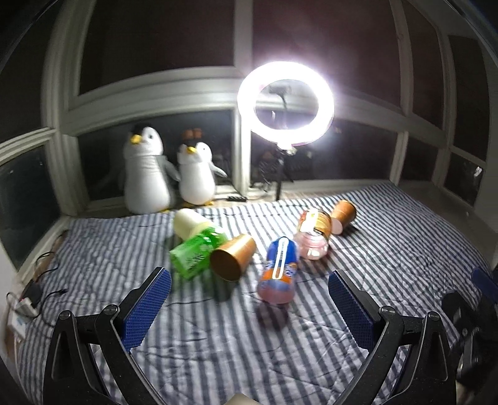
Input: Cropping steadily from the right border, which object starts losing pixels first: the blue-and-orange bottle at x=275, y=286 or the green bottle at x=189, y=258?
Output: The blue-and-orange bottle.
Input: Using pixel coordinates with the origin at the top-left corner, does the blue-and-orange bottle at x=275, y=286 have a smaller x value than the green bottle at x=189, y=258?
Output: No.
